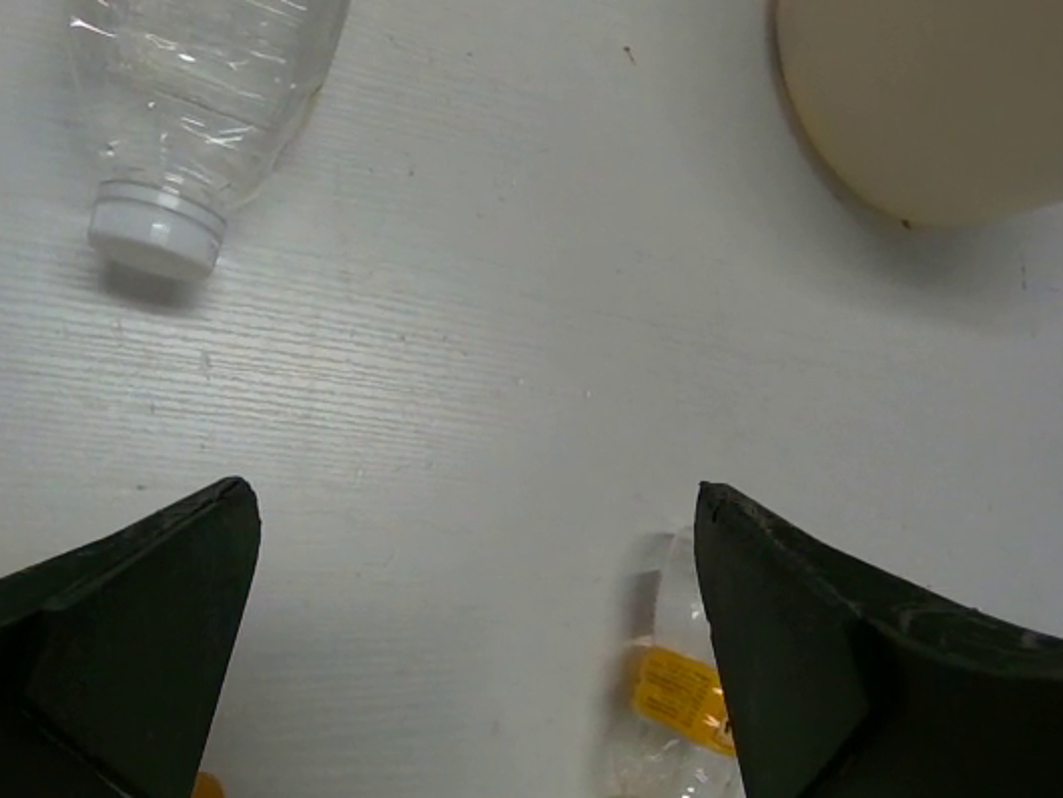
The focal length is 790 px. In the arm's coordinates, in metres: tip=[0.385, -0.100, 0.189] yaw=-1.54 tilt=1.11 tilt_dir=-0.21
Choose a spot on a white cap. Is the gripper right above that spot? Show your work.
White cap: pixel (151, 231)
Spot straight below the gripper: (290, 520)
Gap right in the image ≈ -0.057 m
Gap up in the image ≈ 0.087 m
Image right, in the arm's axes = (cos(yaw), sin(yaw)) = (cos(-1.54), sin(-1.54)) = (0.031, -1.000)
Image up, in the arm's axes = (-sin(yaw), cos(yaw)) = (1.000, 0.031)
Move = gap right × image right + gap up × image up = -0.057 × (0.031, -1.000) + 0.087 × (1.000, 0.031) = (0.085, 0.060) m
Goal = tip + move = (0.385, -0.100) + (0.085, 0.060) = (0.470, -0.040) m
Length of the move = √(0.085² + 0.060²) = 0.104 m
Lined up (within 0.02 m)? 0.104 ≥ 0.02, so no
